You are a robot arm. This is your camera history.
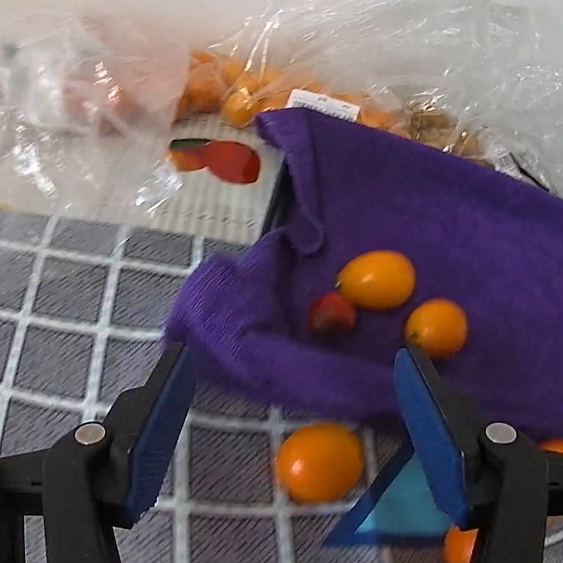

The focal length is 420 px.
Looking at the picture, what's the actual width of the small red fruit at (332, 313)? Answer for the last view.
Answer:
approximately 2.3 cm
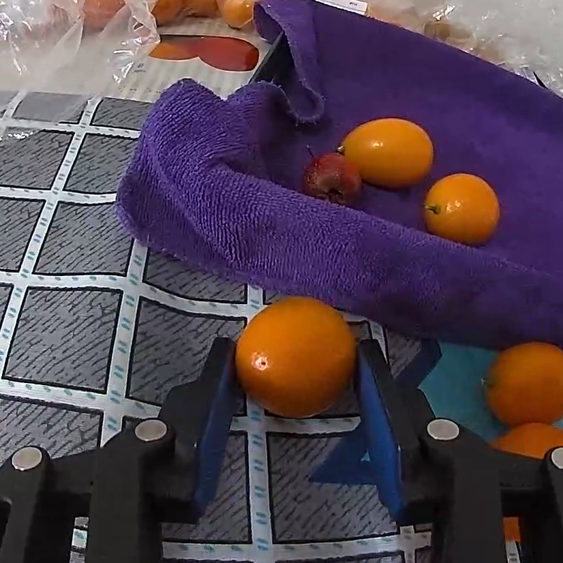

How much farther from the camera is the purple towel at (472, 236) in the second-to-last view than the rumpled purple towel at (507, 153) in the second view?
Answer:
5.5 cm
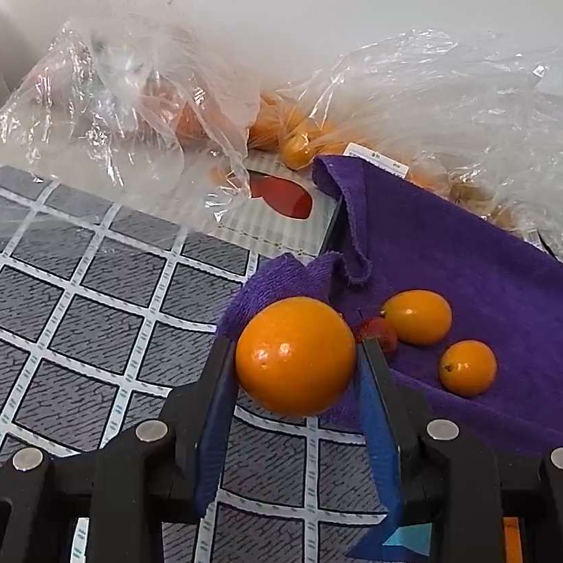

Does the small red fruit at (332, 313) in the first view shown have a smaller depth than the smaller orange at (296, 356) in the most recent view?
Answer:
no
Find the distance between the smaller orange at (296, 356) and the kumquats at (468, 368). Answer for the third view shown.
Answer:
approximately 13.6 cm
